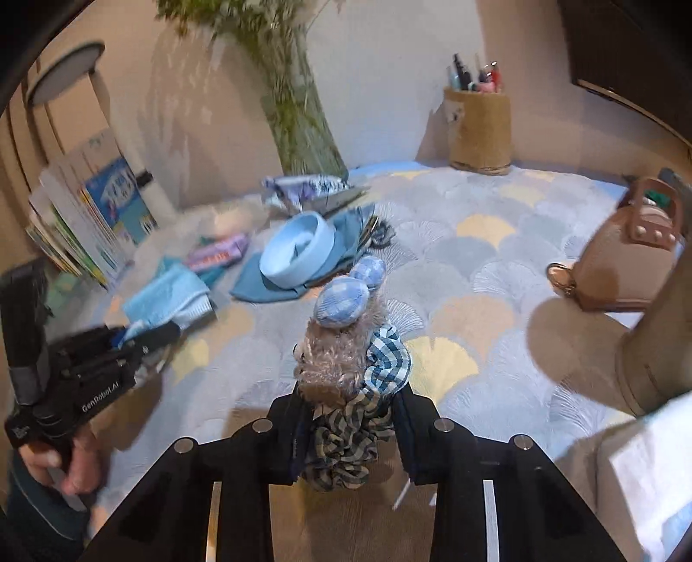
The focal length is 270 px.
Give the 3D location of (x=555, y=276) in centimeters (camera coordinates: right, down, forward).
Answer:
(16.1, -2.3, 16.2)

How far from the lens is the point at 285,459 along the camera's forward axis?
0.215 feet

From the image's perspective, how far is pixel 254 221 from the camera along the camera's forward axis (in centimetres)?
27.8

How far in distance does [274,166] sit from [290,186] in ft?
0.630

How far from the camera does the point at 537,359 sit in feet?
0.426

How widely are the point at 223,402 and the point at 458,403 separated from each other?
5.99 inches

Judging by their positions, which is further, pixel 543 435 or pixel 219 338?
pixel 219 338

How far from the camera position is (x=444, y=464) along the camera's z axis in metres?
0.061

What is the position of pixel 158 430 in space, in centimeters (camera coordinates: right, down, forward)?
(-15.1, 9.9, 15.5)

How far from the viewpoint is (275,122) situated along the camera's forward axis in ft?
0.960

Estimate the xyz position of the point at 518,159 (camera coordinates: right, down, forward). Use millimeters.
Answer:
(282, -243, 326)

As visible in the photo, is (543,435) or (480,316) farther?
(480,316)

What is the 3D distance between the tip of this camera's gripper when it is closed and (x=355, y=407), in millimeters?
36

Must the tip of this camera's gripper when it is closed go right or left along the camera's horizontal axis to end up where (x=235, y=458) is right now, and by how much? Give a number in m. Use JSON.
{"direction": "left", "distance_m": 0.032}

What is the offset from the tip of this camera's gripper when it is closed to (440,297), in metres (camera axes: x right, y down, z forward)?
(0.063, -0.043, 0.051)

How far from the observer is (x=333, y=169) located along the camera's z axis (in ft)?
1.123

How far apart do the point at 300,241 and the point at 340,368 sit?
16.2 centimetres

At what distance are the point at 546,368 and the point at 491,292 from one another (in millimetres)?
68

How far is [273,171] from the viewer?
0.415m

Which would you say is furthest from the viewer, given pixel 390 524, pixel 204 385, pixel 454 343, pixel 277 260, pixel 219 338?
pixel 277 260

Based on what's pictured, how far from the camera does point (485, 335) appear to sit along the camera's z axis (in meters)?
0.152

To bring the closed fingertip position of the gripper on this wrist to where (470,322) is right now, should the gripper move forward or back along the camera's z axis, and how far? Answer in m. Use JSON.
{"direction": "forward", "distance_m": 0.031}

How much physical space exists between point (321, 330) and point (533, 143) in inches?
18.31

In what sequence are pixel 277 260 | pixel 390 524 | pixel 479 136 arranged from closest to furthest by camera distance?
pixel 390 524 < pixel 277 260 < pixel 479 136

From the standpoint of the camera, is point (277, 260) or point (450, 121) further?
point (450, 121)

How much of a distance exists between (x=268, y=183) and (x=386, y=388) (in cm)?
27.7

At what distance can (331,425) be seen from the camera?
91mm
